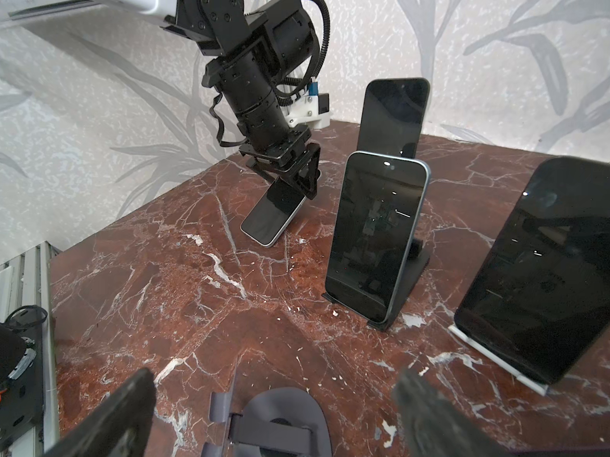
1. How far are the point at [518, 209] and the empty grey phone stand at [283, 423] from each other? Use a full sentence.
distance from the point at [518, 209] to the empty grey phone stand at [283, 423] is roughly 24.6 cm
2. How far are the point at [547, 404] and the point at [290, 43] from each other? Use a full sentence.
distance from the point at [547, 404] to the point at [290, 43] is roughly 39.6 cm
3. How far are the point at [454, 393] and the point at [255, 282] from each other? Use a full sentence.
distance from the point at [454, 393] to the point at [255, 282] is roughly 23.1 cm
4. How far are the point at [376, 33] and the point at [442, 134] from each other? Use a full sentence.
distance from the point at [376, 33] to the point at [442, 134] is roughly 24.2 cm
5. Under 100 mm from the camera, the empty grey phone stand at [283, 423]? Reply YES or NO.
NO.
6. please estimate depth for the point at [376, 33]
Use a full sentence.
In camera coordinates, the point at [376, 33] has a depth of 57.4 cm.
